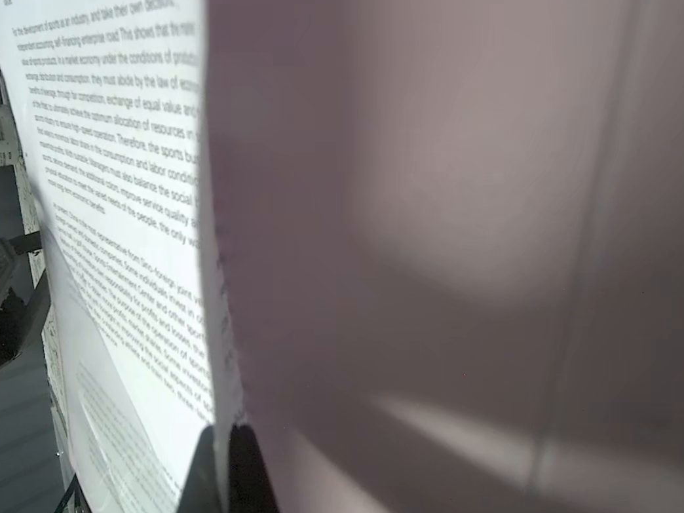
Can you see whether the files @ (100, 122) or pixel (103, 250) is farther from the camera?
pixel (103, 250)

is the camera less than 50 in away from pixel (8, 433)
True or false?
true

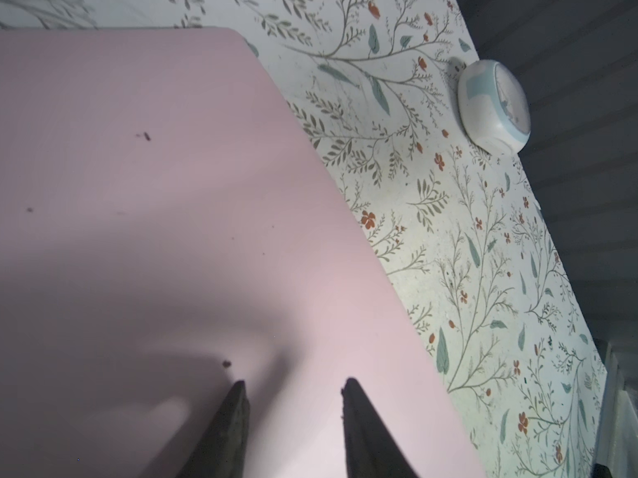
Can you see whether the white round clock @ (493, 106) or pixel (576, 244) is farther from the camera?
pixel (576, 244)

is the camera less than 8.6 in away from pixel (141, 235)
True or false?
true

